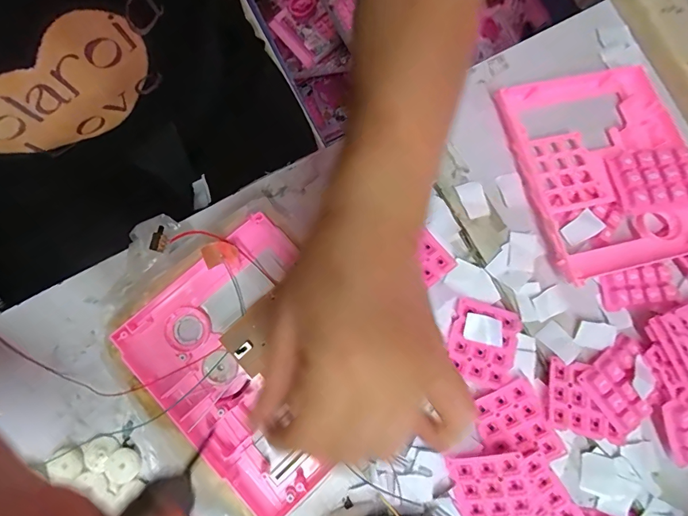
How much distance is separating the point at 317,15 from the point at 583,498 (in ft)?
2.469

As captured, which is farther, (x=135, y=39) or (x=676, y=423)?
(x=676, y=423)

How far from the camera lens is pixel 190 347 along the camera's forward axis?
0.923ft

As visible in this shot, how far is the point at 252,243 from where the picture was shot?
29.6cm

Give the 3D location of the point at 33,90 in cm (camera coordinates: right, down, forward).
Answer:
(-16.1, -8.6, 20.4)

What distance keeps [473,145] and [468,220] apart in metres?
0.067

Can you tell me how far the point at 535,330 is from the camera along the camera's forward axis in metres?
0.324

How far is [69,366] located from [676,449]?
0.444 m

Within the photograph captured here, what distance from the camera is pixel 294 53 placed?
0.714 metres

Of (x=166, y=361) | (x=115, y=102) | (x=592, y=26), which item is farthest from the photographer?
(x=592, y=26)

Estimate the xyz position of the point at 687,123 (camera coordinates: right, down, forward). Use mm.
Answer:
(290, -114, 367)

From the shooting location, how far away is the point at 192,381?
0.276 meters

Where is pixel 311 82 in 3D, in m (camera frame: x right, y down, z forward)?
(-0.061, -0.323, 0.757)

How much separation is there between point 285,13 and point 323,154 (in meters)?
0.526

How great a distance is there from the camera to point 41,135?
228 mm

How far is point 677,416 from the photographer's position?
295 millimetres

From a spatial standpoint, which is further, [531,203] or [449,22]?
[531,203]

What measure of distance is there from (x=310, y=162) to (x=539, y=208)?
18.6cm

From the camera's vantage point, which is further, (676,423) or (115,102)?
(676,423)

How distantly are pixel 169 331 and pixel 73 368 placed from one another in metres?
0.091

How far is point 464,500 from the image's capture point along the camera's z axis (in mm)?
297

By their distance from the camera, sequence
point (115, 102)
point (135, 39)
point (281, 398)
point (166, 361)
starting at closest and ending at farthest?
point (281, 398) → point (135, 39) → point (115, 102) → point (166, 361)

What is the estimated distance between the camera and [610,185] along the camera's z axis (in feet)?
1.097
